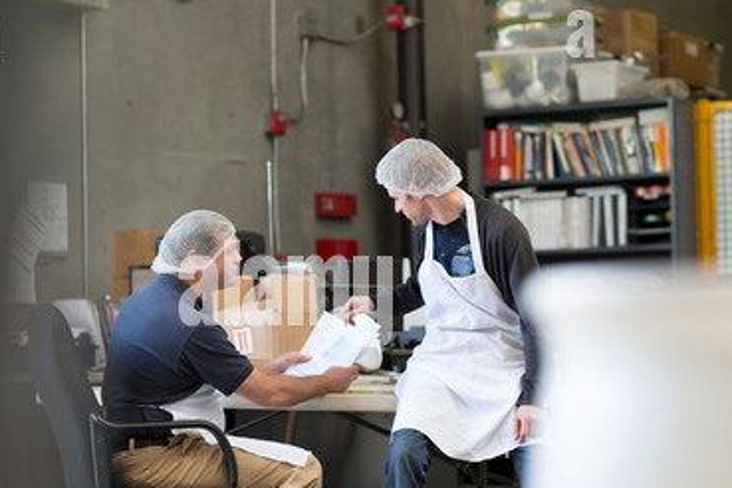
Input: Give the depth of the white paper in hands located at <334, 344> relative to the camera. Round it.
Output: 469 centimeters.
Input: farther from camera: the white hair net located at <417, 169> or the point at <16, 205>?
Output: The white hair net located at <417, 169>.
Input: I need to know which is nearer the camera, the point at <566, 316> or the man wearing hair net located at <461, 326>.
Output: The point at <566, 316>.
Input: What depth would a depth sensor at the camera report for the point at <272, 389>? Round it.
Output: 444 centimeters.
